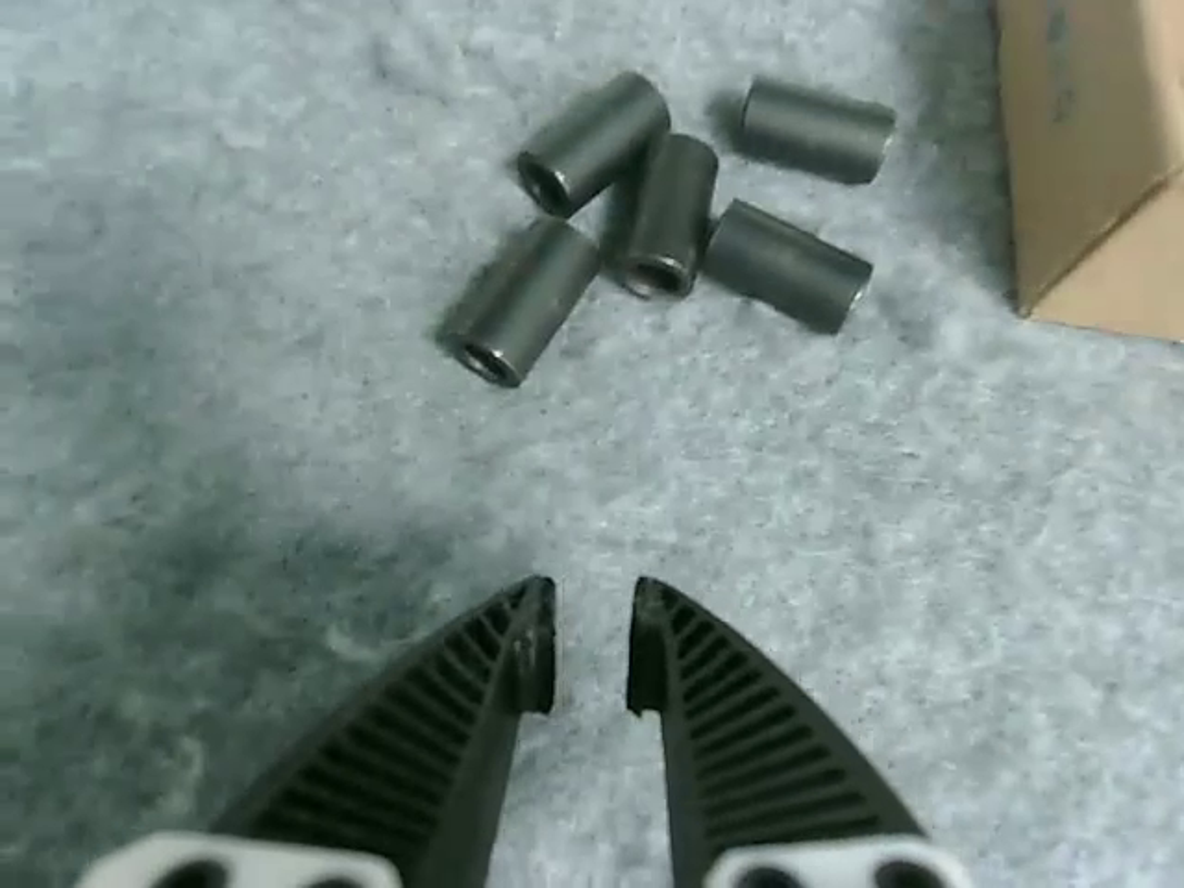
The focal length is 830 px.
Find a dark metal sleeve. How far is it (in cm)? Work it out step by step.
Position in the image: (581, 152)
Edge pixels: (531, 196), (654, 87)
Size in pixels = √((654 - 531)² + (196 - 87)²) = 164 px
True size ≈ 3.7 cm
Distance = focal length · true size / size in pixels = 830 · 3.7 / 164 = 18.7 cm
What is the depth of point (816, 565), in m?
0.167
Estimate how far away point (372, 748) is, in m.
0.090
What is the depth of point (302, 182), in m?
0.191
